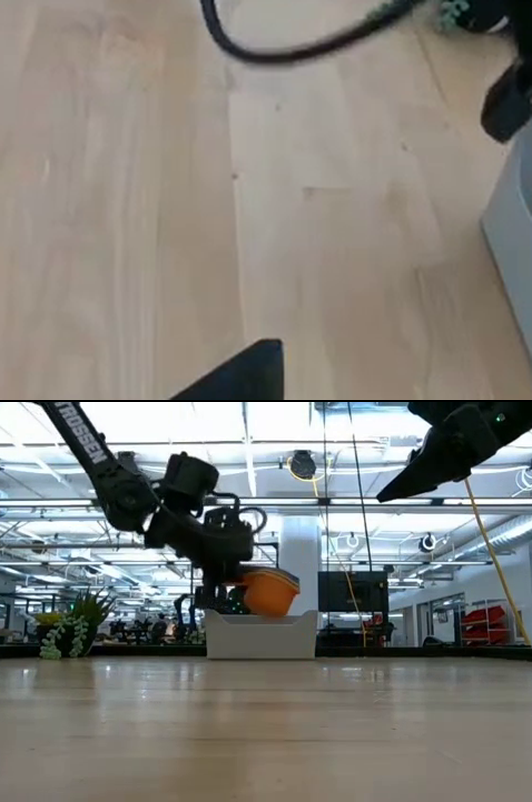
distance camera the spot at (214, 396) About 8.0cm
I need to know which of the spot at (400, 394) and the spot at (84, 173) is farther from the camera. The spot at (84, 173)
Looking from the camera, how much further away is the spot at (415, 39) than the spot at (116, 129)? About 14.7cm
The spot at (360, 349) — depth? About 34.1cm
How far is the spot at (415, 39) from the spot at (360, 349)? About 34.7cm
